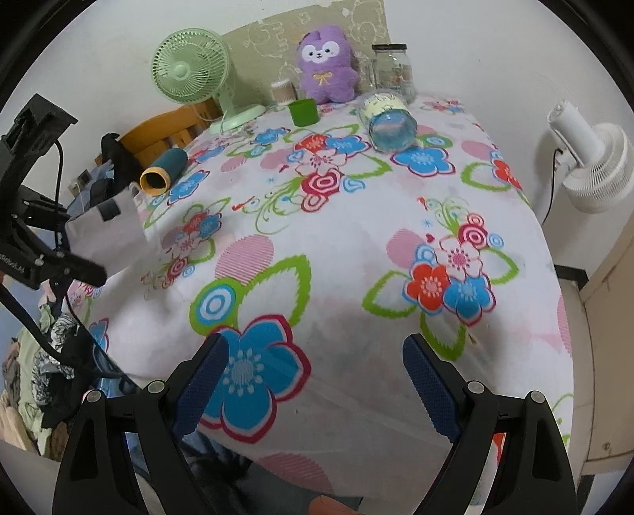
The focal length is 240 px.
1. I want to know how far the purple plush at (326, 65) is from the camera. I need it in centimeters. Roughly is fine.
40
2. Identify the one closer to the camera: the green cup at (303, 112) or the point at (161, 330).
point at (161, 330)
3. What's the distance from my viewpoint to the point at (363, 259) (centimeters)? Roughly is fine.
18
